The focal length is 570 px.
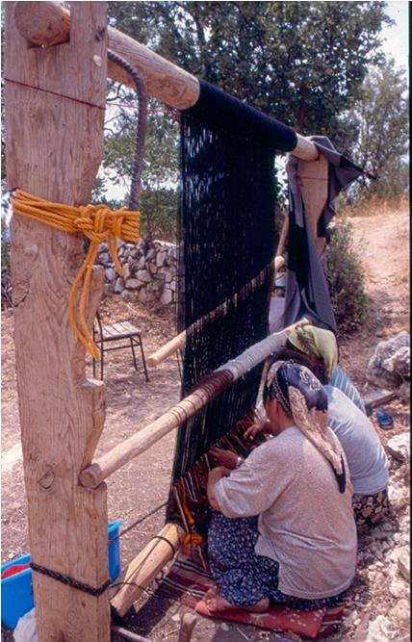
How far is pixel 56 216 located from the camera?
4.90 feet

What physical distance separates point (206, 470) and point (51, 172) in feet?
5.40

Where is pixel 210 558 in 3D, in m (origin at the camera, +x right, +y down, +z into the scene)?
(0.02, 1.01, 2.40)

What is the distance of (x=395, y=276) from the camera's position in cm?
816

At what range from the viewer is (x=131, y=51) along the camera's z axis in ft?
5.52

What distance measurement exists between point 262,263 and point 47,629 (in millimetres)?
2032

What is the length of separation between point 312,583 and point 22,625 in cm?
109

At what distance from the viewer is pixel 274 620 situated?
2205 millimetres

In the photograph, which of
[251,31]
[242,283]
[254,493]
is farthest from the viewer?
[251,31]

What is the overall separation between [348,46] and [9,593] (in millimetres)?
6606

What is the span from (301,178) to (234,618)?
7.99 feet

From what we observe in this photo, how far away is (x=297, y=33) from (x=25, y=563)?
606 cm

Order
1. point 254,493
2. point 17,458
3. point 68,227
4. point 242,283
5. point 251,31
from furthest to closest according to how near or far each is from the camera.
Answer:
point 251,31 → point 17,458 → point 242,283 → point 254,493 → point 68,227

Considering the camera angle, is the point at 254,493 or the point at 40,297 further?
the point at 254,493

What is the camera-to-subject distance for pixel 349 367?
18.5ft

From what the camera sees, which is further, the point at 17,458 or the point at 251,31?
the point at 251,31

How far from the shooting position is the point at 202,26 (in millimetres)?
6621

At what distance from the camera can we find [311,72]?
21.1 feet

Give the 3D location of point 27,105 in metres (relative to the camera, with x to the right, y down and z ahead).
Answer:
(-0.46, -0.56, 1.47)

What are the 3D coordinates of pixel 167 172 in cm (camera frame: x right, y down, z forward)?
(-48, -181, 694)

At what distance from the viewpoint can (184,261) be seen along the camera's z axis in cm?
229

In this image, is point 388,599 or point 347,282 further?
point 347,282

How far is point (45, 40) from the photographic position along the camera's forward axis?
141 centimetres
